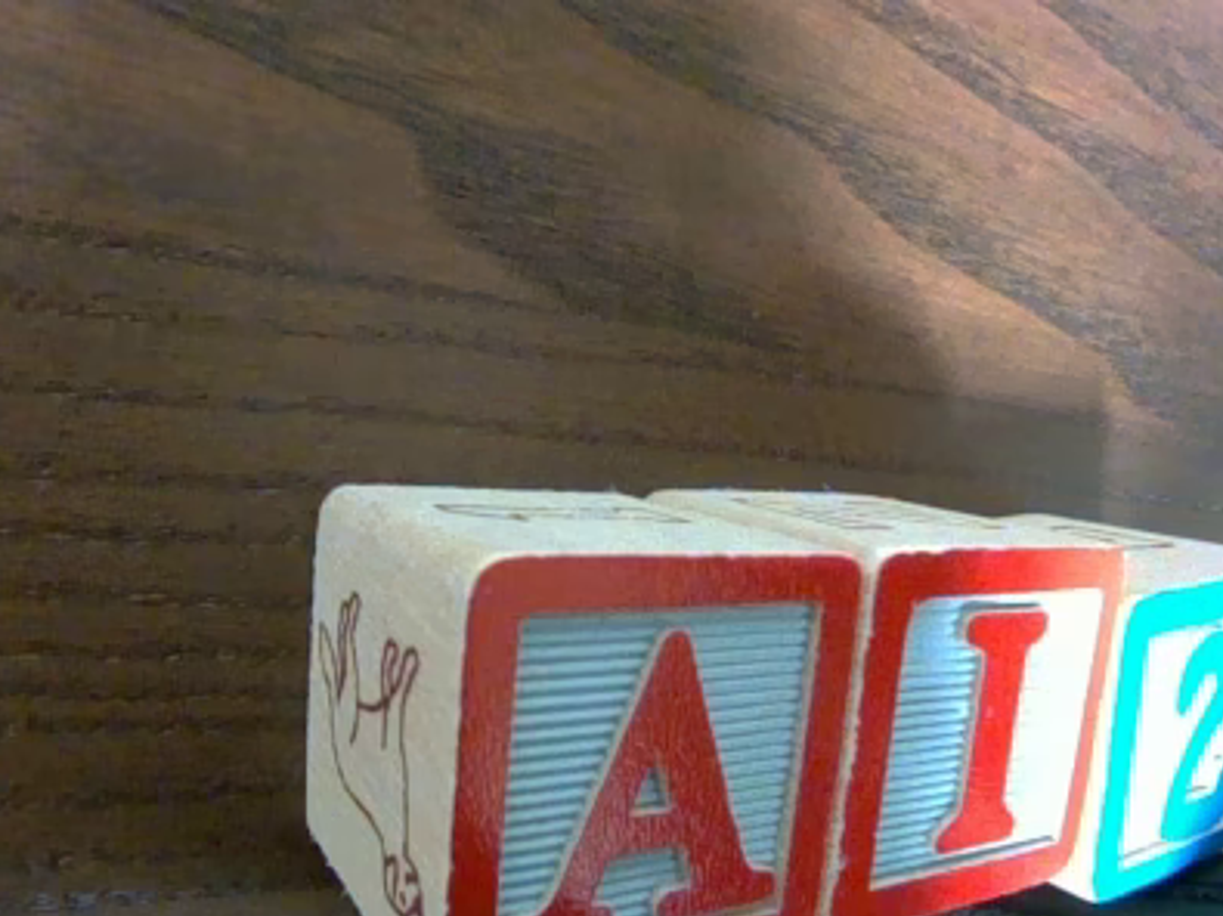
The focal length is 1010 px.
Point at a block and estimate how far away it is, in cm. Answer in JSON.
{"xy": [586, 648], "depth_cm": 5.9}
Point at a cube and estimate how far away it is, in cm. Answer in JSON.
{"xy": [1190, 716], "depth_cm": 9.1}
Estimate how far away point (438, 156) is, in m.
0.08
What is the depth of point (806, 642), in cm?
6.6
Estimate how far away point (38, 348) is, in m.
0.07
